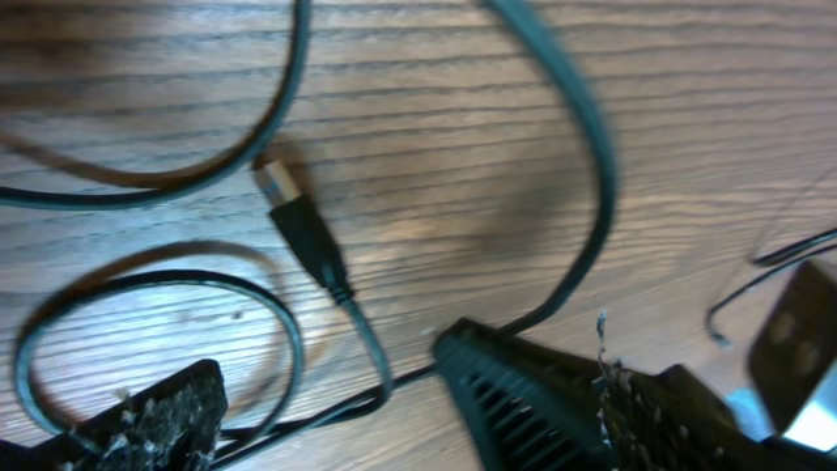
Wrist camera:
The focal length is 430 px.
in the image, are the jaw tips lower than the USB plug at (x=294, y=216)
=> Yes.
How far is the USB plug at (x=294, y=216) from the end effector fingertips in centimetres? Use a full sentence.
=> Distance from the claw tips to the USB plug at (x=294, y=216) is estimated at 6.9 cm.
